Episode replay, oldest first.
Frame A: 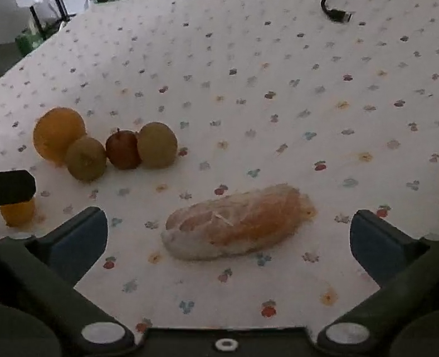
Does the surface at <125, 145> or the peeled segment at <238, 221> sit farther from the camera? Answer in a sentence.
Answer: My answer is the surface at <125, 145>.
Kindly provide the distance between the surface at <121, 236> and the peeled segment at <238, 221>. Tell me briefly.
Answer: About 7.2 cm, straight-line.
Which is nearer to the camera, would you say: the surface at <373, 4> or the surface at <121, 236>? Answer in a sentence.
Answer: That's the surface at <121, 236>.
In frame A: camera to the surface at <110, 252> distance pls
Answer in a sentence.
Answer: It's roughly 21.6 cm from the lens.
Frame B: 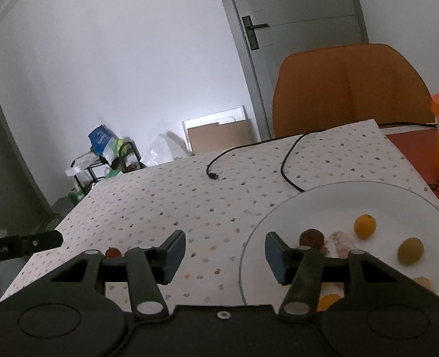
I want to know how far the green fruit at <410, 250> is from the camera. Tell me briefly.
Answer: Roughly 16.9 cm.
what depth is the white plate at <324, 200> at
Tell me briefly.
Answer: About 26.2 cm.
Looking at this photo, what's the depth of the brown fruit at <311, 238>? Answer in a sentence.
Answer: The camera is 22.6 cm from the brown fruit at <311, 238>.
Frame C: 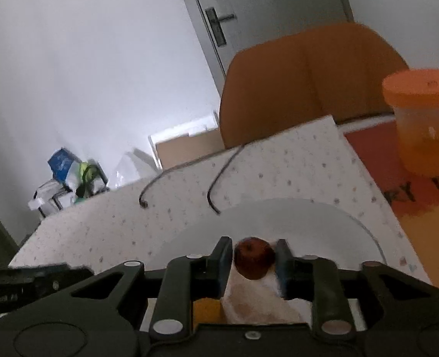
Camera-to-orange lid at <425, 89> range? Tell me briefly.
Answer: Roughly 21.5 cm from the viewpoint.
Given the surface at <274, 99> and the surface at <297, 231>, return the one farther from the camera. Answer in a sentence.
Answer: The surface at <274, 99> is further away.
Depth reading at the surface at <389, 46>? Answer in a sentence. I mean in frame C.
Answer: The depth is 52.3 cm.
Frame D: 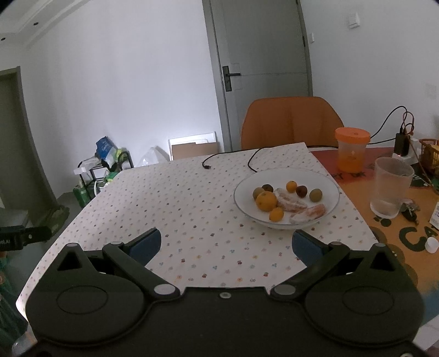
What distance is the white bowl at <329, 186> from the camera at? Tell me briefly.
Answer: Roughly 37.6 cm.
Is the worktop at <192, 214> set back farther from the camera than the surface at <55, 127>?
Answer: nope
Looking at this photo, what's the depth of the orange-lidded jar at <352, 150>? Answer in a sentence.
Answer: That's 44.7 cm.
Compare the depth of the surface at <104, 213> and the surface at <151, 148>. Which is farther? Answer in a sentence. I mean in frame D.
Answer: It's the surface at <151, 148>.
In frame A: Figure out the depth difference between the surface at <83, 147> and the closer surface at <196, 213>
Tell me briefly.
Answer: by 5.4 cm
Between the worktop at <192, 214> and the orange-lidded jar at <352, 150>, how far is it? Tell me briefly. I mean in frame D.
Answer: About 41.9 cm, straight-line.
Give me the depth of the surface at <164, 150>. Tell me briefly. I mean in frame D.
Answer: About 194.7 cm.
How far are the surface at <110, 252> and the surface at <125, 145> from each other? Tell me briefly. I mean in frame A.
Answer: Around 7.1 cm.
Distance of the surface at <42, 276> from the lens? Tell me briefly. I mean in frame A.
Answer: 7.7 cm from the camera.
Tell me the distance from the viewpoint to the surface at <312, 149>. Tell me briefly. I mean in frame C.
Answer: 40.5 cm.
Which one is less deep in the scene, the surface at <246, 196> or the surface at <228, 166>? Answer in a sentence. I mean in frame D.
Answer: I'd say the surface at <246, 196>.
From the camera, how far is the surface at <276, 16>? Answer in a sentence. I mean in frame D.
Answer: It's 132.6 cm away.
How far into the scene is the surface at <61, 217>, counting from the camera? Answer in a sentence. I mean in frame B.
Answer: The surface at <61, 217> sits about 215.6 cm away.
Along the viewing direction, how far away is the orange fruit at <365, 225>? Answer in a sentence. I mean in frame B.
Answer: It's roughly 21.7 cm from the lens.
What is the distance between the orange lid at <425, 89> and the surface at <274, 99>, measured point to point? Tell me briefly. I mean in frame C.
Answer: About 43.9 cm.
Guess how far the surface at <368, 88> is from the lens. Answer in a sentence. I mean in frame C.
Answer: Its depth is about 57.6 cm.
